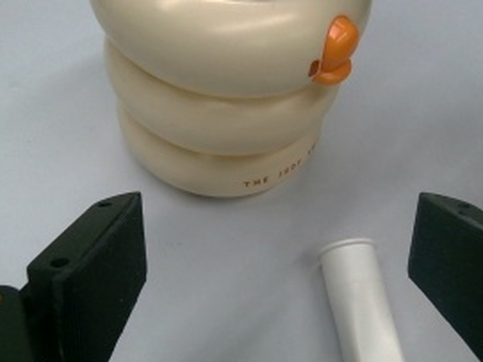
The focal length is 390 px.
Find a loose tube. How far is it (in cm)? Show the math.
Pixel: (368, 329)
Edges: (341, 345), (396, 330)
Apparent size = √((396 − 341)² + (345 − 330)²) = 57 px
Actual size ≈ 2.2 cm
Depth = focal length × actual size / apparent size = 390 × 2.2 / 57 = 15.1 cm
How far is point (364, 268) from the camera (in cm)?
16.1
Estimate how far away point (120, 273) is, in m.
0.087
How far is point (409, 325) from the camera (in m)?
0.175
